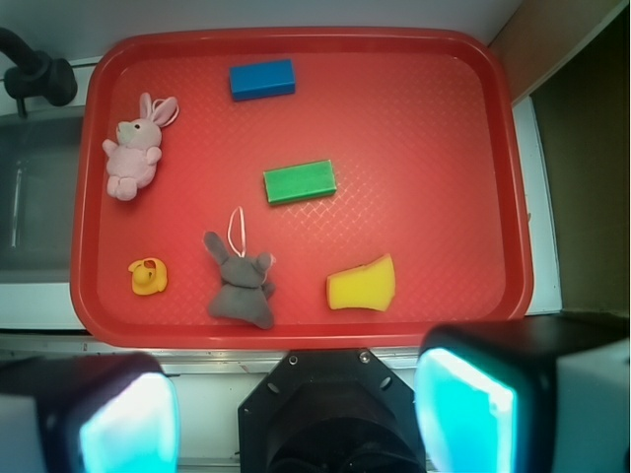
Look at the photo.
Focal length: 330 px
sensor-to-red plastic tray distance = 30 cm
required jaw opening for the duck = 3 cm
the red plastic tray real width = 40 cm
